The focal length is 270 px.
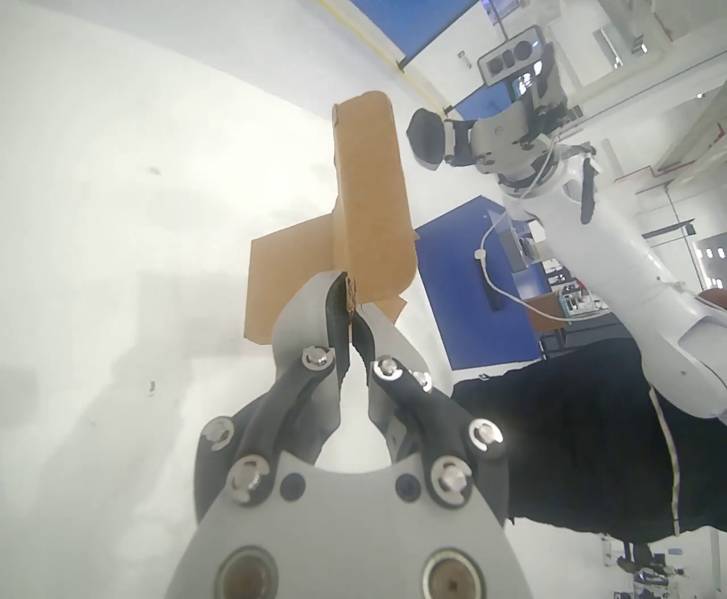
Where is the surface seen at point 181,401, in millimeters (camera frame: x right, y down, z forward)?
(-145, 86, 223)

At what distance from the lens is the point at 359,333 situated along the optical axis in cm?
11.7

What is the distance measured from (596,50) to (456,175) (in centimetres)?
380.0

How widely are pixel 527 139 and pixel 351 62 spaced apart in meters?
2.904

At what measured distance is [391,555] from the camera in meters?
0.048

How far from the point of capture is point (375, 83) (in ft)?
8.526

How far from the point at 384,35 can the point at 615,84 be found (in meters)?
3.935

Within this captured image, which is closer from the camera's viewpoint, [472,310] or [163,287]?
[163,287]

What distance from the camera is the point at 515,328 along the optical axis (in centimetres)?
61.5

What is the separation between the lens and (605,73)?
4.105m

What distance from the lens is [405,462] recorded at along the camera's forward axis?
63 millimetres

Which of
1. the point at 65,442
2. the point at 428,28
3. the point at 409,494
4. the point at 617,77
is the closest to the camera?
the point at 409,494

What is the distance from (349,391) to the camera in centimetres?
36.1

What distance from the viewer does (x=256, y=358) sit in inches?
11.12

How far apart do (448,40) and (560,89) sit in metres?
4.122

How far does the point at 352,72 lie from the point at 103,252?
2879 mm

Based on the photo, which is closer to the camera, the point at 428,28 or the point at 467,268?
the point at 467,268

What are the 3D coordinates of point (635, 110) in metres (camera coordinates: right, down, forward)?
(4.425, -2.954, 3.755)

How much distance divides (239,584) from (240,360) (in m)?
0.244

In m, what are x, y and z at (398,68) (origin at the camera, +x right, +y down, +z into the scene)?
(0.546, -2.789, 3.152)

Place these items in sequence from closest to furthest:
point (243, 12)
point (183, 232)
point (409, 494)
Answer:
point (409, 494) → point (183, 232) → point (243, 12)

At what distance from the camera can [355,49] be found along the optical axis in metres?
2.499

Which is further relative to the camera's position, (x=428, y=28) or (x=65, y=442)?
(x=428, y=28)
